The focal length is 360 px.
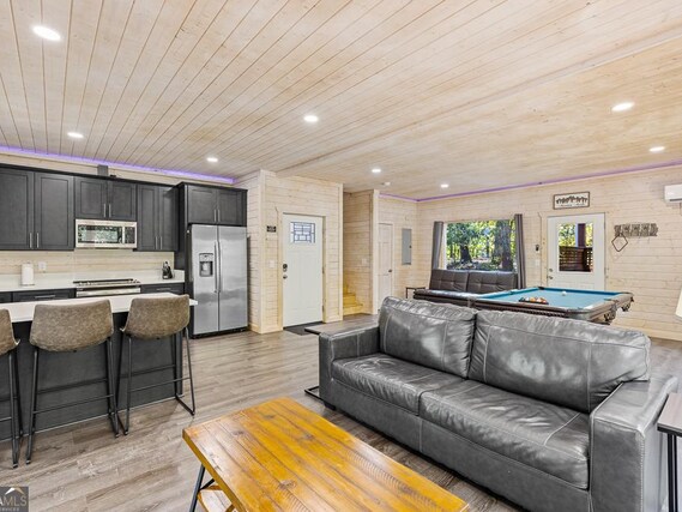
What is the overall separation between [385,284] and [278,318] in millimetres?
3186

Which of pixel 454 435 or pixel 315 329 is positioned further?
pixel 315 329

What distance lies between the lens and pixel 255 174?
5886 millimetres

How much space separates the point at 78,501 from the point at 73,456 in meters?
0.55

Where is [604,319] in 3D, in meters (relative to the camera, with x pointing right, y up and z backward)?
(2.97, -0.72, -4.12)

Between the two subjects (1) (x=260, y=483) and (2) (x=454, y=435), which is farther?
(2) (x=454, y=435)

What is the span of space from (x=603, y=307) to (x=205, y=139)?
4.83m

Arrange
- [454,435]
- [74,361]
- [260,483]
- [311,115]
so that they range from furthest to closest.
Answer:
[311,115] → [74,361] → [454,435] → [260,483]

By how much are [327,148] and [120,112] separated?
2291 mm

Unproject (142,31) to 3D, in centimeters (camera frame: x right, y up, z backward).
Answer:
(-122, 138, -221)

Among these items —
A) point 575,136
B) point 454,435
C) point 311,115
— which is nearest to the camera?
point 454,435

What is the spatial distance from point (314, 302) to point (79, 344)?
4.39 metres

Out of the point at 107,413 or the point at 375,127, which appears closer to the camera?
the point at 107,413

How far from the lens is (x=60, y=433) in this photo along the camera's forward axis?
104 inches

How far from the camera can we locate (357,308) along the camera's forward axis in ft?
25.9

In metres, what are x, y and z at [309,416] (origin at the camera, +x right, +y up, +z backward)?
(-0.17, -0.88, -1.97)

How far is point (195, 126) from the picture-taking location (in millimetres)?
3819

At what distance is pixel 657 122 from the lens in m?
3.79

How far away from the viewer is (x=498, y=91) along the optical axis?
3097 millimetres

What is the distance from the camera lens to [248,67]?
264 centimetres

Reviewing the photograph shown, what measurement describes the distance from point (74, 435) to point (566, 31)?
4.29 m

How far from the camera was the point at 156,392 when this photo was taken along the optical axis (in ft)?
10.5

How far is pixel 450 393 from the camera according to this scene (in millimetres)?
2260
